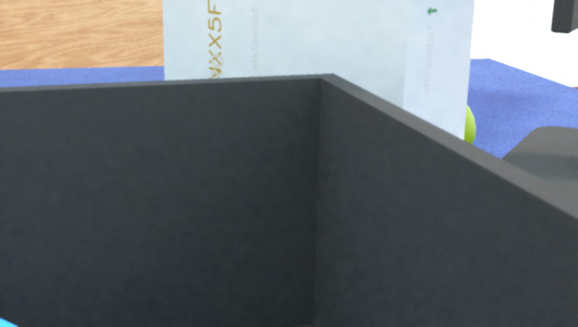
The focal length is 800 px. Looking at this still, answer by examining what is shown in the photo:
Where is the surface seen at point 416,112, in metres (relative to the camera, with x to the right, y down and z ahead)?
(0.063, -0.025, 0.395)

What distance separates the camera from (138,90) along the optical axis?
0.321m

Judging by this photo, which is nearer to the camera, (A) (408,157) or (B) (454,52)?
(A) (408,157)

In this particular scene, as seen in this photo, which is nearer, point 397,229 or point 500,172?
point 500,172

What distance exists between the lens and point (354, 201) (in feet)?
1.041

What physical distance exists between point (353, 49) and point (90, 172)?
148mm

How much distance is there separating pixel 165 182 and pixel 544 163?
0.369m

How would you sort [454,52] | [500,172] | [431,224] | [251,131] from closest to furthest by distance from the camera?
1. [500,172]
2. [431,224]
3. [251,131]
4. [454,52]

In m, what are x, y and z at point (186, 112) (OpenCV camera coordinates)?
(-0.042, -0.021, 0.329)

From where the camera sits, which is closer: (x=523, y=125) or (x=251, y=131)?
(x=251, y=131)

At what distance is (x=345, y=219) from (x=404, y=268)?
5.5 centimetres

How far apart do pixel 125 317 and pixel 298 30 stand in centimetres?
17.4

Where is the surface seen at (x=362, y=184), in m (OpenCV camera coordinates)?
(0.028, 0.008, 0.308)

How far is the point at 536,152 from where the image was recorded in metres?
0.639

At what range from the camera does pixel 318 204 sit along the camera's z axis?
1.176ft

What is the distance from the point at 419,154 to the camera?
26.0 cm

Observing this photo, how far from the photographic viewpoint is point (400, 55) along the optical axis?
0.381m

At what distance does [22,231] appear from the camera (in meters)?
0.323

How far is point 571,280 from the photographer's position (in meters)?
0.189

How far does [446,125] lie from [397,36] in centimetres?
6.3

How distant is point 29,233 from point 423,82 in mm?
196

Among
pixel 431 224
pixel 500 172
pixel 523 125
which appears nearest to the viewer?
pixel 500 172

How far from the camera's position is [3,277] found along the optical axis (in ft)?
1.069
